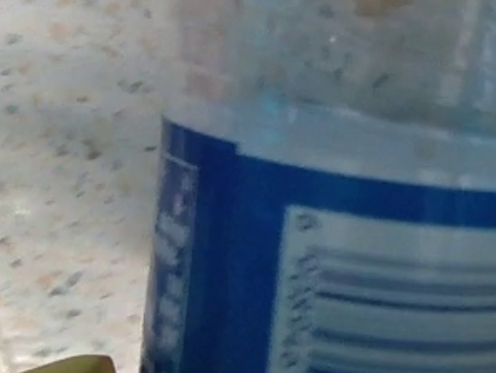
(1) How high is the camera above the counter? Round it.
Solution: 12 centimetres
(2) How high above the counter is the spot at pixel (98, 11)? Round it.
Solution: 0 centimetres
